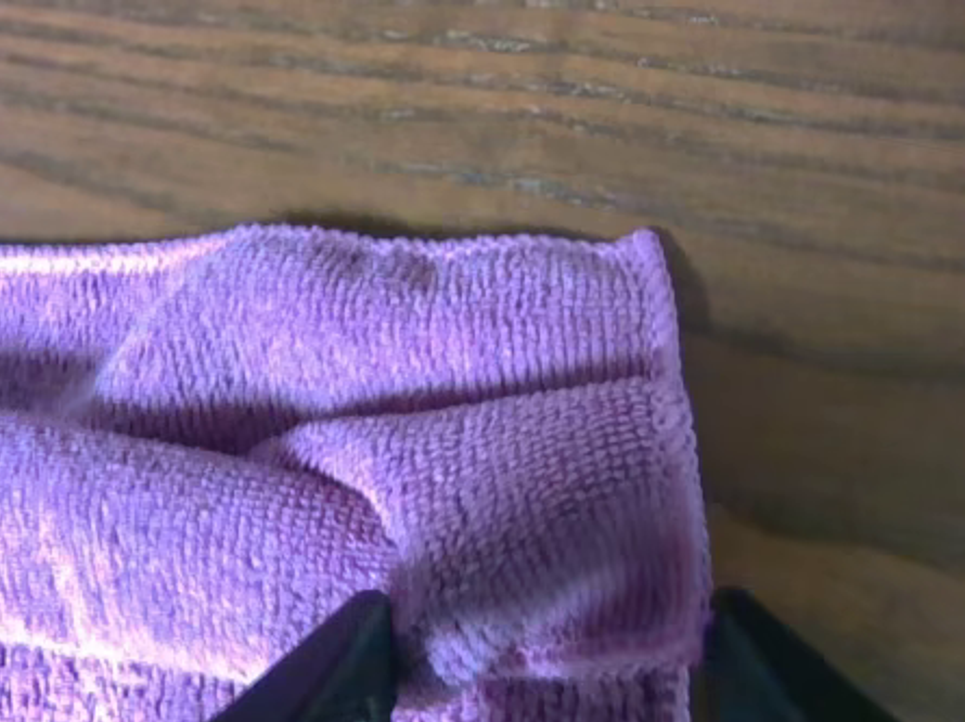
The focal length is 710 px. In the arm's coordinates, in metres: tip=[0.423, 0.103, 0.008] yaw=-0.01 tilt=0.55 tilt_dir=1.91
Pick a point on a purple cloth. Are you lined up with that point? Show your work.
Purple cloth: pixel (202, 432)
Going straight down, the gripper lands at: (538, 645)
Error right in the image ≈ -0.055 m
Error up in the image ≈ 0.028 m
Image right, in the arm's axes = (cos(yaw), sin(yaw)) = (cos(-0.01), sin(-0.01)) = (1.000, -0.010)
Image up, in the arm's axes = (-sin(yaw), cos(yaw)) = (0.010, 1.000)
Move = error right × image right + error up × image up = -0.055 × (1.000, -0.010) + 0.028 × (0.010, 1.000) = (-0.055, 0.029) m
Goal = tip + move = (0.423, 0.103) + (-0.055, 0.029) = (0.368, 0.132) m
Length of the move = √((-0.055)² + 0.029²) = 0.062 m
Lined up (within 0.02 m)? 0.062 ≥ 0.02, so no
